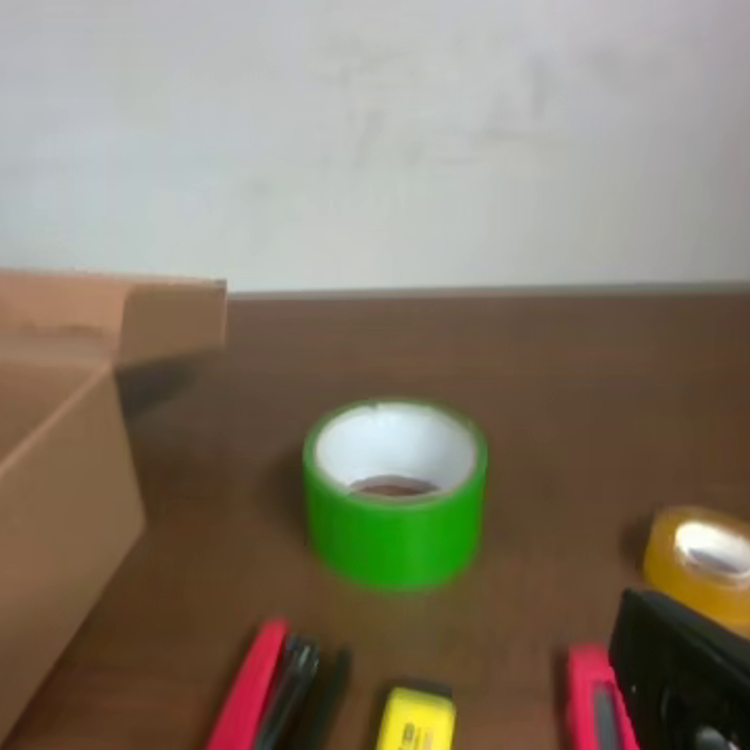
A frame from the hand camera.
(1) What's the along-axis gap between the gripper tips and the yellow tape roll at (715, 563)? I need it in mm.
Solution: That'd be 169 mm.
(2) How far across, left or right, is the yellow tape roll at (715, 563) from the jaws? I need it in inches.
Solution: Close to 7.4 in right.
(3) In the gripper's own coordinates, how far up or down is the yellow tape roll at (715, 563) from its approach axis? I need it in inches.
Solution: The TCP, moving up or down in the gripper's own frame to center on the yellow tape roll at (715, 563), needs to go 5.2 in down.
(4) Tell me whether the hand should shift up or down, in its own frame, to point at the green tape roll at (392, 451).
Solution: To aim directly at the green tape roll at (392, 451), the end effector must shift, in its own frame, down.
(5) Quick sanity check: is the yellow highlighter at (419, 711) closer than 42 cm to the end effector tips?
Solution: Yes.
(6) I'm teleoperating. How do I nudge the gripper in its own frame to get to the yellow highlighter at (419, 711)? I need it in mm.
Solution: It's 45 mm right, 147 mm down and 103 mm forward.
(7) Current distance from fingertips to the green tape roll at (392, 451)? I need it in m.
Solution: roughly 0.287 m
